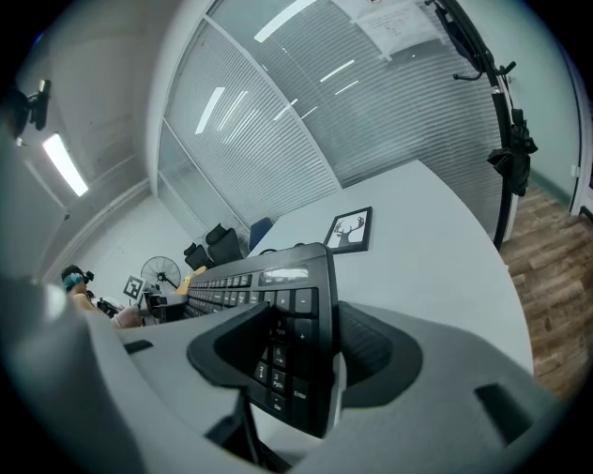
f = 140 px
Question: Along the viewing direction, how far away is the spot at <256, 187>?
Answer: 106.6 cm

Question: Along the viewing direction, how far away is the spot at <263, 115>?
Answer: 66.6 cm

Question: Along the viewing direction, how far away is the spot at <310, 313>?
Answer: 9.2 cm

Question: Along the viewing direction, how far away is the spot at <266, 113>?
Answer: 64.9 cm

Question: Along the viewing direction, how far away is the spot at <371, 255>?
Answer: 31.0 cm

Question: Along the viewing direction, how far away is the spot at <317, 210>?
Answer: 73.7 cm

